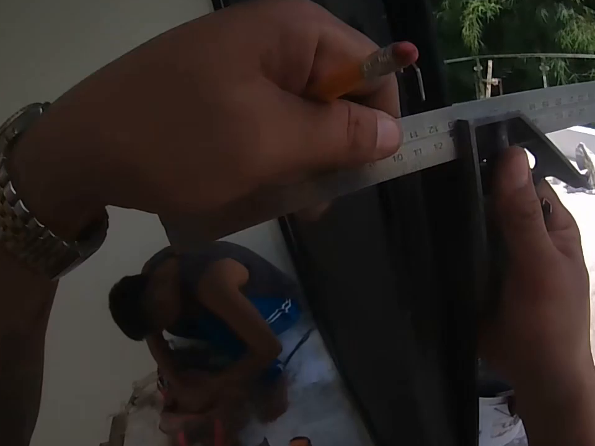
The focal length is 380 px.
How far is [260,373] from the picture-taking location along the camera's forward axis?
1279mm

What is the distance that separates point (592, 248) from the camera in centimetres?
161.1

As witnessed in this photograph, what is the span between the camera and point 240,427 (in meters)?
1.221

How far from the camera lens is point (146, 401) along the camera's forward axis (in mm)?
1541

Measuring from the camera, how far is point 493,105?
0.507 ft

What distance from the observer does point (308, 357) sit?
1.529 m

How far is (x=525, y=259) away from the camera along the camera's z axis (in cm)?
15.5

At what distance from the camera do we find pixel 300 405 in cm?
131.0

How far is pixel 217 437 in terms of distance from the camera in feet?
3.869
